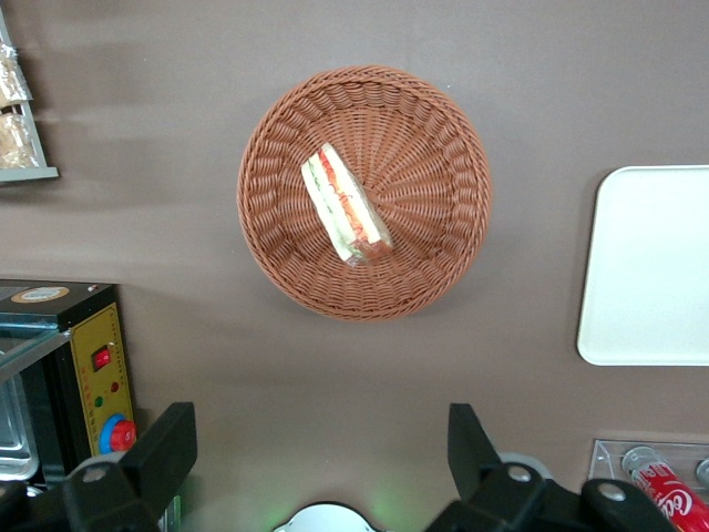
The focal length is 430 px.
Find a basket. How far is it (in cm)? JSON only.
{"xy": [437, 178], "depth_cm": 52.0}
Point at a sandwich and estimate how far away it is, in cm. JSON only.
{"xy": [346, 211], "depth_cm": 45.1}
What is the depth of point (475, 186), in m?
0.485
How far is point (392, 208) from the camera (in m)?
0.531
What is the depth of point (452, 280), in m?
0.510
